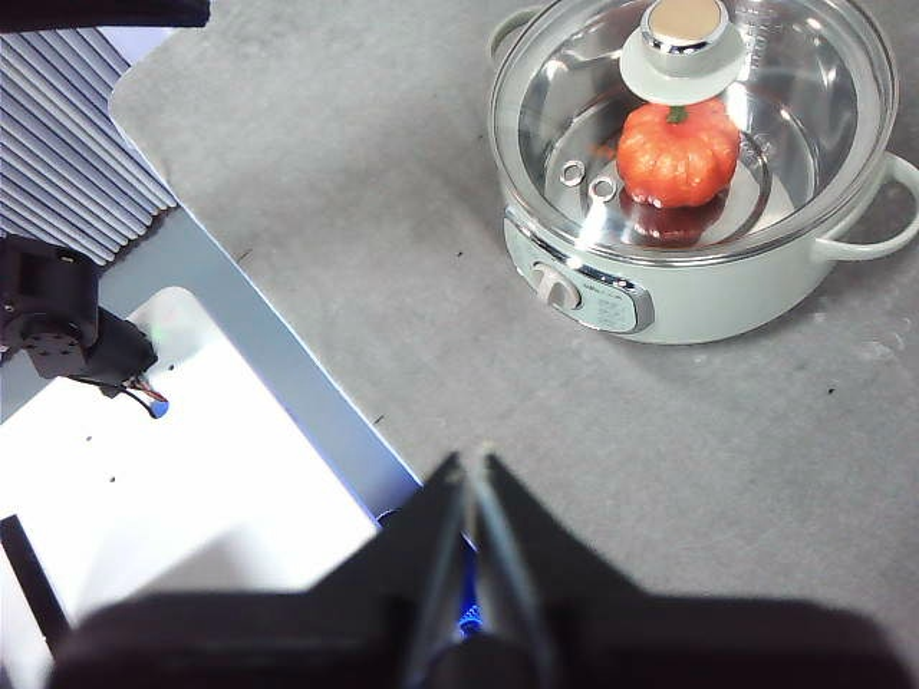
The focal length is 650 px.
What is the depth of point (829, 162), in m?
0.42
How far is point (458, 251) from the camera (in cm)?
56.2
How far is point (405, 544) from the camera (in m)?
0.09
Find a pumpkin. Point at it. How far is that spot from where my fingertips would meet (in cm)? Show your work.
Where the fingertips would meet: pixel (470, 467), depth: about 13.4 cm
Pumpkin: pixel (678, 151), depth: about 42.8 cm
Ahead = object depth - fingertip depth = 42.8 - 13.4 = 29.4 cm
Right of the fingertips: about 13.7 cm
Down from the fingertips: about -15.2 cm
Total distance = sqrt(ahead^2 + right^2 + down^2) = sqrt(29.4^2 + 13.7^2 + (-15.2)^2) = 35.8 cm
